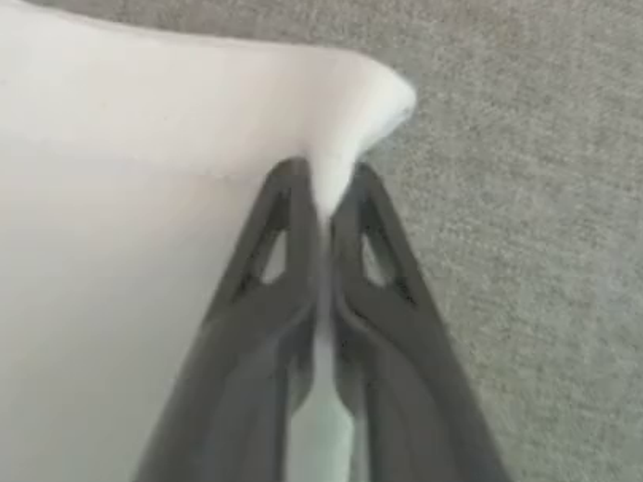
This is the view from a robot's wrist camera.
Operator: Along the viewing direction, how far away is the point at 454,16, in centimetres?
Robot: Its depth is about 11.7 centimetres.
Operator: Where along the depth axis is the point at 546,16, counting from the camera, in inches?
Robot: Maybe 4.7 inches.
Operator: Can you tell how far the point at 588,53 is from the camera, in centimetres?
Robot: About 12.0 centimetres.
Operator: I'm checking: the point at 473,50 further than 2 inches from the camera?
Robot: Yes
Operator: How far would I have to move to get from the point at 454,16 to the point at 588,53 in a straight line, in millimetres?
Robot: I get 22 millimetres.
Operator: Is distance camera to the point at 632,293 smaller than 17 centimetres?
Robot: Yes
